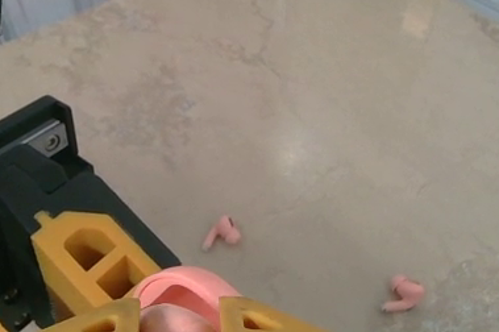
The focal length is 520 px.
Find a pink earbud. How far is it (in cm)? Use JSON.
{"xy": [411, 291], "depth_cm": 36.3}
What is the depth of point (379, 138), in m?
0.47
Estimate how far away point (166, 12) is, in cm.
63.8
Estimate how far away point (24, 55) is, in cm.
60.1
